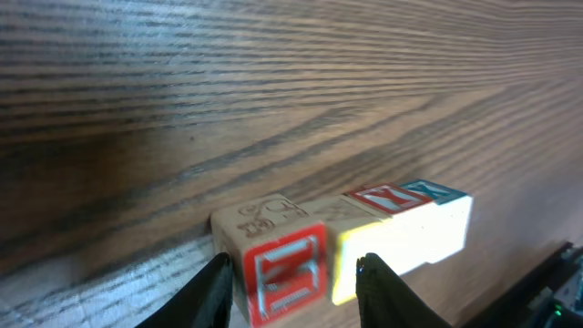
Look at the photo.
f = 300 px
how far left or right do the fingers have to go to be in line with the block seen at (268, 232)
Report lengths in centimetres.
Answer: Left: 0.7 cm.
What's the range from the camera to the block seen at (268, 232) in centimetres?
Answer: 9.2 cm.
